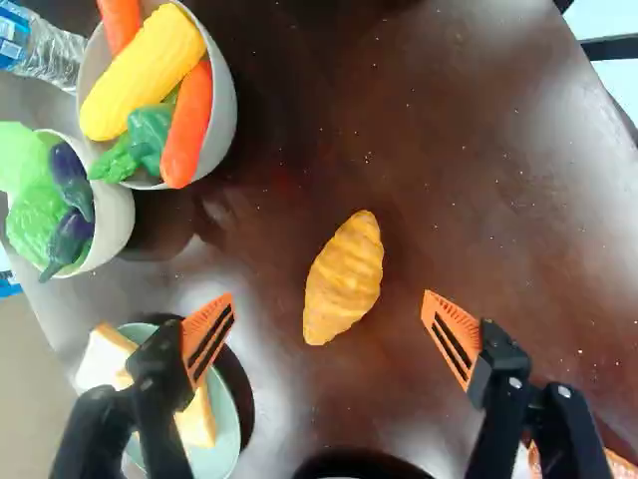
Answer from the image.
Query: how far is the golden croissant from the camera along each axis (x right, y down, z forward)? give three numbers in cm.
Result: (1.5, 1.9, 20.7)
